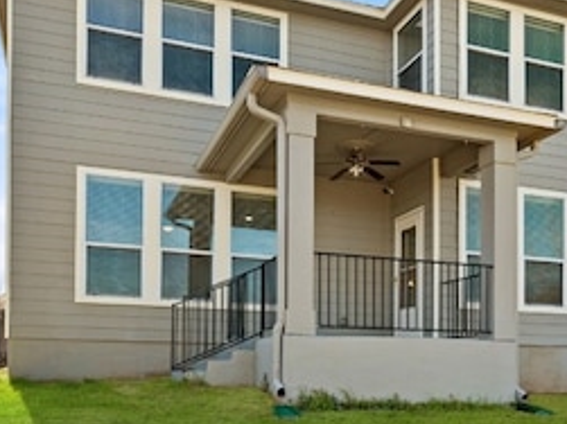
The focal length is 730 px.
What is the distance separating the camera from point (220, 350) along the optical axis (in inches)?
334

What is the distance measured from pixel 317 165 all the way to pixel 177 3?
2.94 meters

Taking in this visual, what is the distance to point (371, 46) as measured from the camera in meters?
11.2

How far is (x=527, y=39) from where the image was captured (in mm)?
10710

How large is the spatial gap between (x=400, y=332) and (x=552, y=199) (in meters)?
3.08

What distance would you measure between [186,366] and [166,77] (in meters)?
3.89

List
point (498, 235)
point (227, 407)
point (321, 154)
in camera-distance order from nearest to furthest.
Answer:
point (227, 407)
point (498, 235)
point (321, 154)

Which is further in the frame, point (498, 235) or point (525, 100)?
point (525, 100)

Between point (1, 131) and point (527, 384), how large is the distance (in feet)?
26.7

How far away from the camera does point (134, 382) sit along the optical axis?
8.60 meters

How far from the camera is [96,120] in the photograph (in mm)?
9687

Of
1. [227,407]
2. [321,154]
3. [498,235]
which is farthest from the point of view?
[321,154]

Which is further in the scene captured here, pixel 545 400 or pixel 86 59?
pixel 86 59

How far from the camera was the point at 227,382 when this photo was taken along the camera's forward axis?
771 centimetres

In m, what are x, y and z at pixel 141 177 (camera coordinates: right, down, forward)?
(-1.85, -0.44, 9.75)

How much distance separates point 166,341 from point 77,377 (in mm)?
1176

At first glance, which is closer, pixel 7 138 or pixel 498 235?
pixel 498 235

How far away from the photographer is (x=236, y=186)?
33.2 ft

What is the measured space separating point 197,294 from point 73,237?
1736 millimetres

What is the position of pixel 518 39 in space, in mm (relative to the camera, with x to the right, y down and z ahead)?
(3360, -2446, 10589)

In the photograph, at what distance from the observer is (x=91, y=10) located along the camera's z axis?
9918 mm

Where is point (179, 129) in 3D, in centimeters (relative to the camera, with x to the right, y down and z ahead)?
(-138, -108, 1003)

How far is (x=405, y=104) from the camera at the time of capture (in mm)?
7701
